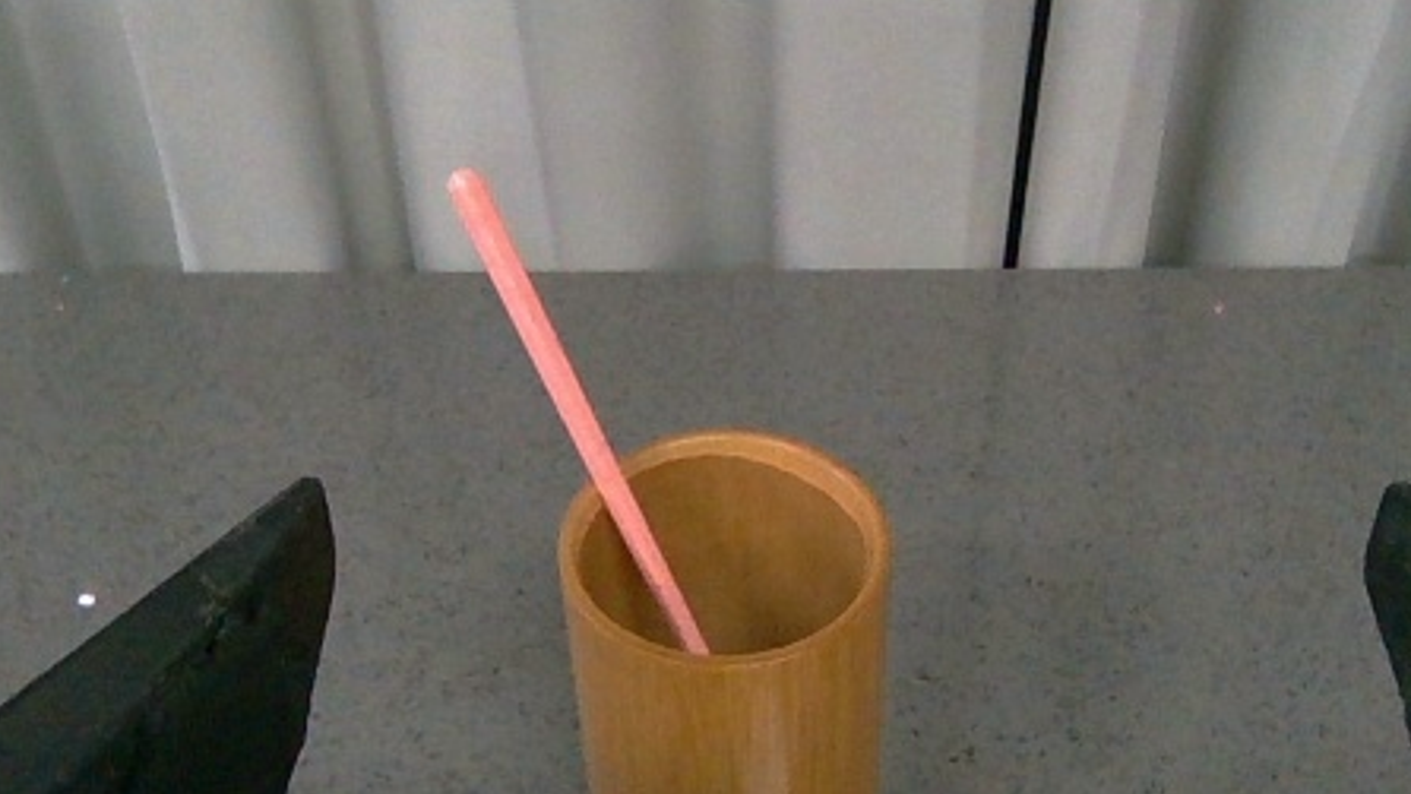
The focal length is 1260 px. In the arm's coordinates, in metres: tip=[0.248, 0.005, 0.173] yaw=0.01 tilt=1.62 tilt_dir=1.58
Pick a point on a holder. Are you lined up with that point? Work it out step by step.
Holder: at (726, 707)
Going straight down, the gripper lands: below the image
Offset right in the image ≈ -0.013 m
Offset up in the image ≈ 0.126 m
Image right, in the arm's axes = (cos(yaw), sin(yaw)) = (cos(0.01), sin(0.01)) = (1.000, 0.010)
Image up, in the arm's axes = (-sin(yaw), cos(yaw)) = (-0.010, 1.000)
Move = offset right × image right + offset up × image up = -0.013 × (1.000, 0.010) + 0.126 × (-0.010, 1.000) = (-0.014, 0.126) m
Target = tip + move = (0.248, 0.005) + (-0.014, 0.126) = (0.234, 0.131) m
Length of the move = √((-0.014)² + 0.126²) = 0.127 m
Lined up (within 0.02 m)? 0.127 ≥ 0.02, so no
